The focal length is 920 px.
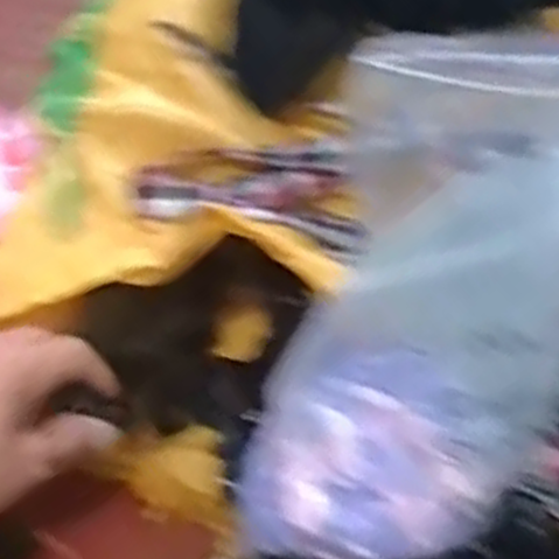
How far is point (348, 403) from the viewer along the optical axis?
1.492 feet

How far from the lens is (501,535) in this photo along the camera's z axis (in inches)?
18.75

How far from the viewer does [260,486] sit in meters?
0.46

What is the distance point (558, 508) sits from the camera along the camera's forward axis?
0.49 m

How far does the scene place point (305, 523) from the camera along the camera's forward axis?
437mm

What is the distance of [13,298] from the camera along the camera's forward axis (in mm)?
434
